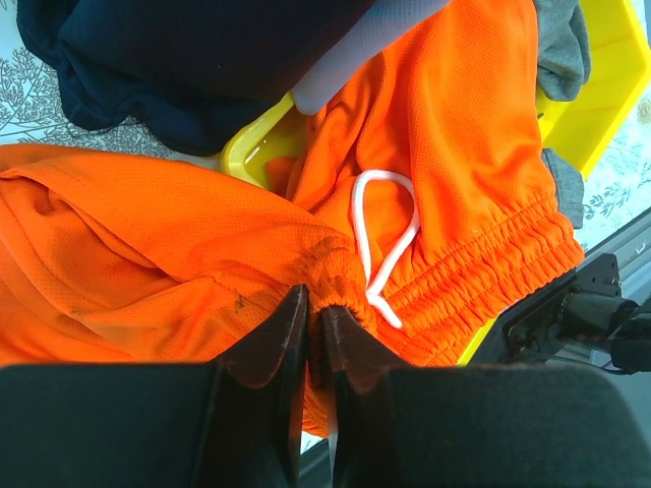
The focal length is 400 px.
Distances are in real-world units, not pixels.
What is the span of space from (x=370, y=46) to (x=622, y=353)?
39.2 cm

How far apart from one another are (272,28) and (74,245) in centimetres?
15.0

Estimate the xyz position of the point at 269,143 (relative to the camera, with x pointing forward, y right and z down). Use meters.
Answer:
(0.281, -0.034, -0.073)

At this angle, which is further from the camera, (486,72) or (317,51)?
(486,72)

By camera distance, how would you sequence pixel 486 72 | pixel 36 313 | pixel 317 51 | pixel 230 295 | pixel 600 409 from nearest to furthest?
pixel 600 409
pixel 317 51
pixel 230 295
pixel 36 313
pixel 486 72

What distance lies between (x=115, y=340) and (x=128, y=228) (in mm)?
57

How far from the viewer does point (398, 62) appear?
0.727ft

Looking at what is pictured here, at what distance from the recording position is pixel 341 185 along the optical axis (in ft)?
0.769

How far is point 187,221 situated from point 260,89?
70mm

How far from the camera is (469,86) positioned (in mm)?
232

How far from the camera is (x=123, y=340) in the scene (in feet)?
0.648

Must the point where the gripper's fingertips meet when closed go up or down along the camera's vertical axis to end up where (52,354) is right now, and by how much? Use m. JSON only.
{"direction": "down", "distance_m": 0.041}

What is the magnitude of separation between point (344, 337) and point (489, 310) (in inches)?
6.68

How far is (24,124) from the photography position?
0.228 meters

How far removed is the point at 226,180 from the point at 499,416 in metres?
0.178

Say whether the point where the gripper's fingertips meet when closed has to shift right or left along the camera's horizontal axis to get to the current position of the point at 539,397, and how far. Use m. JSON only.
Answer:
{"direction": "right", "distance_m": 0.019}

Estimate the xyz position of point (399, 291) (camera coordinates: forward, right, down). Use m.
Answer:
(0.232, 0.048, 0.025)

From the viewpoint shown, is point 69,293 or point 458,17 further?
point 458,17

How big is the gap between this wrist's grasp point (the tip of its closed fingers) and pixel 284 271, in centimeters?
2.1

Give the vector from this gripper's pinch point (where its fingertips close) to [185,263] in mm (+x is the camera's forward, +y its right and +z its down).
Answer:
(42, -62, -10)

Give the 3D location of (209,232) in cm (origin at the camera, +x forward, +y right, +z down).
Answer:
(19.1, -5.2, -0.7)

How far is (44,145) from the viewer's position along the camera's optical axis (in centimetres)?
21.4

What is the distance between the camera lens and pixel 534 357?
1.443ft

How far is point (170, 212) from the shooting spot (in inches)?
7.61

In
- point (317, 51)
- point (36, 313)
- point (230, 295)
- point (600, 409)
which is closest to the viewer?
point (600, 409)

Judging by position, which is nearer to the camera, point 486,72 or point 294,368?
point 294,368

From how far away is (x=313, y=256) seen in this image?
15.7 centimetres
